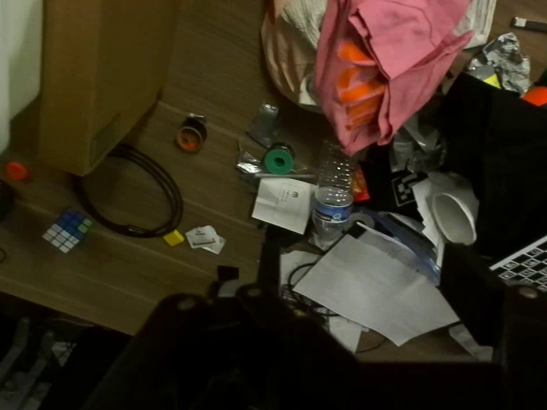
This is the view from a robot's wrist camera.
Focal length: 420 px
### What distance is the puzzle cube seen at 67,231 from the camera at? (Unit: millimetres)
831 millimeters

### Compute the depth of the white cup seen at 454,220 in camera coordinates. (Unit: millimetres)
641 millimeters

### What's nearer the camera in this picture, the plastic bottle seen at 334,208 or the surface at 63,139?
the surface at 63,139

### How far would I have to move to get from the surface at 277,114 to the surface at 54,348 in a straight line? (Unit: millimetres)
2523 millimeters

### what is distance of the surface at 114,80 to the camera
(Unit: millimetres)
453 millimeters

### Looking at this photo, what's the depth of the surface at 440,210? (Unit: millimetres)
662 millimeters

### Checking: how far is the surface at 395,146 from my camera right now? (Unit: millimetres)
631 millimeters

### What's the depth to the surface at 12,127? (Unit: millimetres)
441 millimeters

